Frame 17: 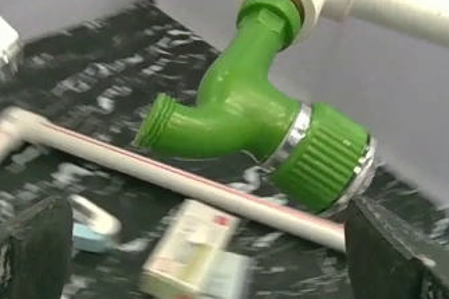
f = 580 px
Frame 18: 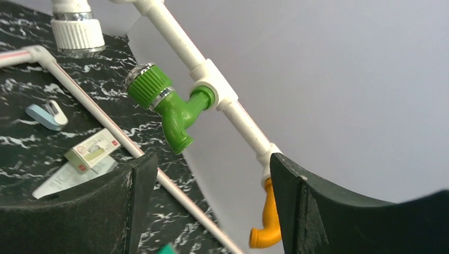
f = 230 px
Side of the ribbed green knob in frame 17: right.
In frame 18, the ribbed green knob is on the left.
